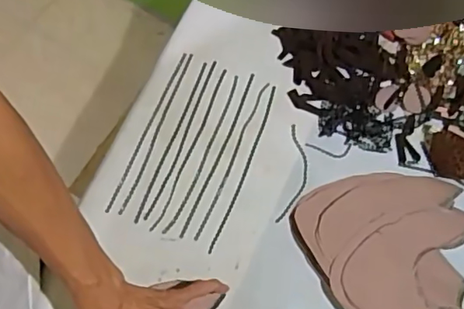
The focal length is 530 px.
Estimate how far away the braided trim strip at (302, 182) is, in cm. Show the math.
Endpoints: (295, 124), (278, 222)
True size ≈ 12.8 cm
Size in the image = sqrt((295 - 278)^2 + (222 - 124)^2) = 99 px
Depth = focal length * true size / size in the image = 530 * 12.8 / 99 = 68.5 cm
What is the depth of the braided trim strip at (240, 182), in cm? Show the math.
Endpoints: (275, 90), (211, 253)
True size ≈ 22.4 cm
Size in the image = sqrt((275 - 211)^2 + (253 - 90)^2) = 175 px
Depth = focal length * true size / size in the image = 530 * 22.4 / 175 = 67.8 cm
